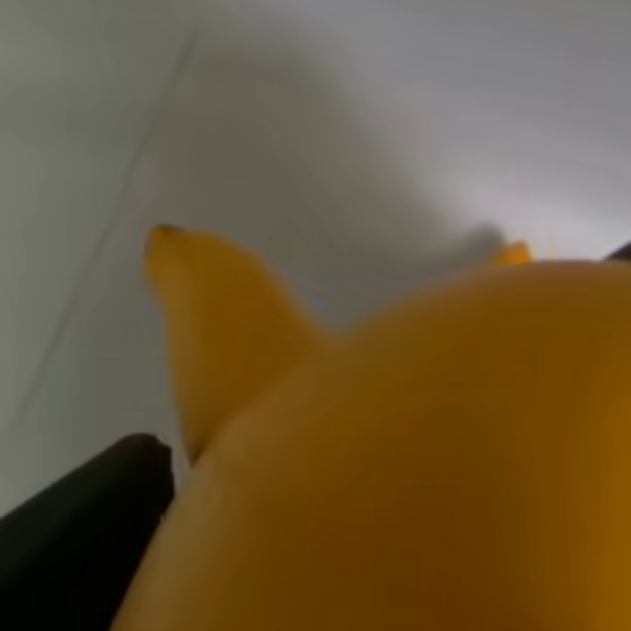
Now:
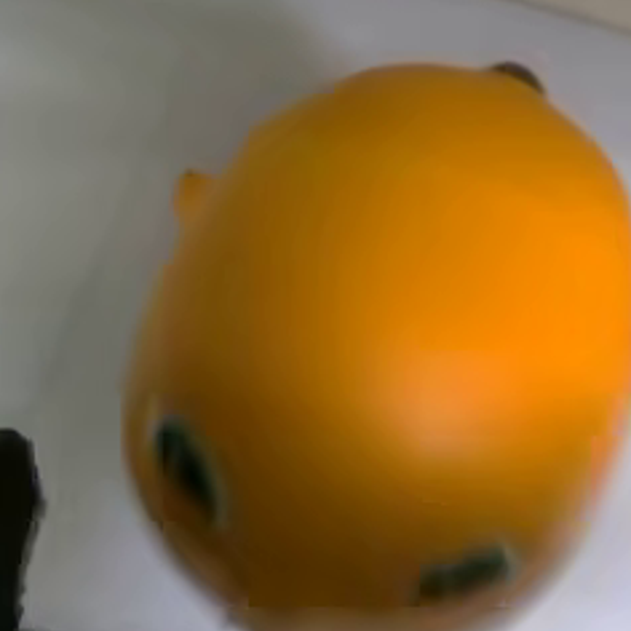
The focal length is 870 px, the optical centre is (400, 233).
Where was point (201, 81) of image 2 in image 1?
[223, 74]
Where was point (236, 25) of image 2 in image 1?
[266, 7]
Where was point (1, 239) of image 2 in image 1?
out of view
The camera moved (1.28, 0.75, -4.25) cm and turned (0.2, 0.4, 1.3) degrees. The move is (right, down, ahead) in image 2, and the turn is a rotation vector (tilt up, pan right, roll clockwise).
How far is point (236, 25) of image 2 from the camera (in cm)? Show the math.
In image 1: (266, 7)
Lens distortion: small
Without the rotation = (266, 7) rotated by (-0.2, -0.4, -1.3) degrees = (255, 13)
Disparity in x = 255 - 236 = 19 px
Pixels from centre = 255 - 400 = -145 px
Depth = (focal length * move right - pixels from centre * move ahead) / disparity = (870 * 1.28 - (-145) * (-4.25)) / 19 = (1113.6 - 616.25) / 19 = 497.35 / 19 = 26.2 cm
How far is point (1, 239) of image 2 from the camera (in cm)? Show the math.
In image 1: out of view, so can't triangulate
Depth ~ 22.3 cm
